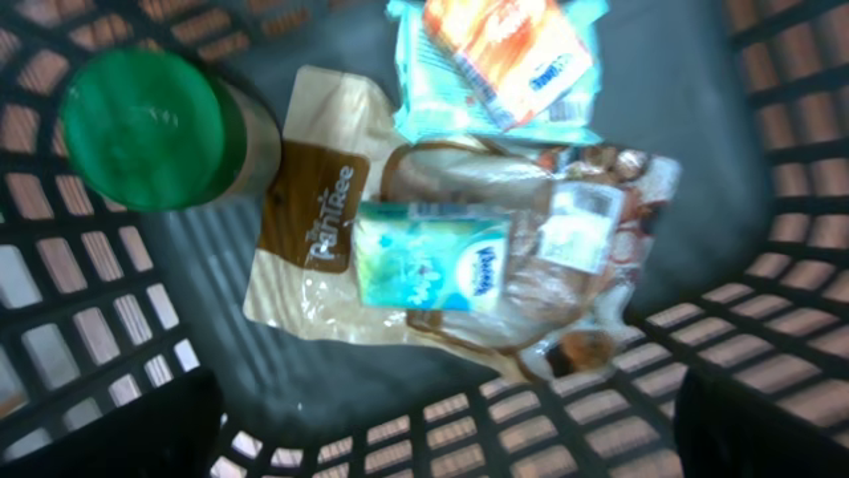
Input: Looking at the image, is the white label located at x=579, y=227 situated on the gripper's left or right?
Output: right
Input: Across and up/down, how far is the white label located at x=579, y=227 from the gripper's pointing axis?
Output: 8.6 cm to the right; 2.8 cm down
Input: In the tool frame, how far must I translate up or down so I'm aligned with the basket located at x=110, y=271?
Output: 3.6 cm down
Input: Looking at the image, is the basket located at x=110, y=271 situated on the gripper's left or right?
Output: left
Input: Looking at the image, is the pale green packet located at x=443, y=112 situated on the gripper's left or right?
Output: right
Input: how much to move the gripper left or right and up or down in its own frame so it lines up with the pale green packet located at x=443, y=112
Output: 1.0 cm to the right; 3.1 cm up
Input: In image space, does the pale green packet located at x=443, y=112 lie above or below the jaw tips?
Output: above
